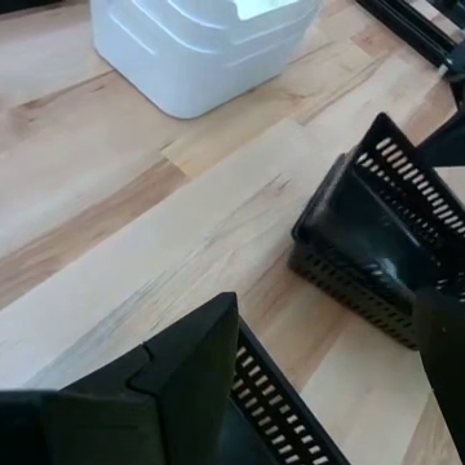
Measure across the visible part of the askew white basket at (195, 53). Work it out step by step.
True size: about 18.3 cm
Opposite edges: (107, 59), (288, 59)
Size in pixels = 288 - 107 = 181 px
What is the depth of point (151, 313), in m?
0.286
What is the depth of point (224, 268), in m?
0.325
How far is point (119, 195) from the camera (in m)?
0.321
